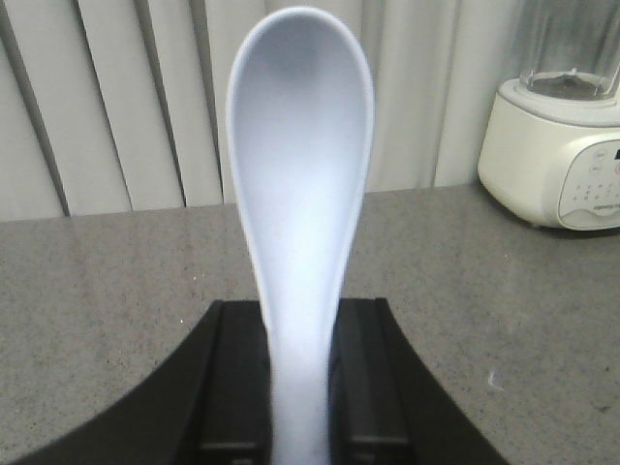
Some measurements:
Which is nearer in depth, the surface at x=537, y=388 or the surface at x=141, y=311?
The closer one is the surface at x=537, y=388.
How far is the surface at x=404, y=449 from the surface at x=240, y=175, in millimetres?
About 75 millimeters.
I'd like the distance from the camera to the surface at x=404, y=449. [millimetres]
Looks like 70 millimeters.
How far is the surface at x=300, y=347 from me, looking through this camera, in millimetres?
It's roughly 106 millimeters from the lens.
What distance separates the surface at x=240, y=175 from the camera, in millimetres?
It's about 124 millimeters away.
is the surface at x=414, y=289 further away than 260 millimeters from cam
Yes.
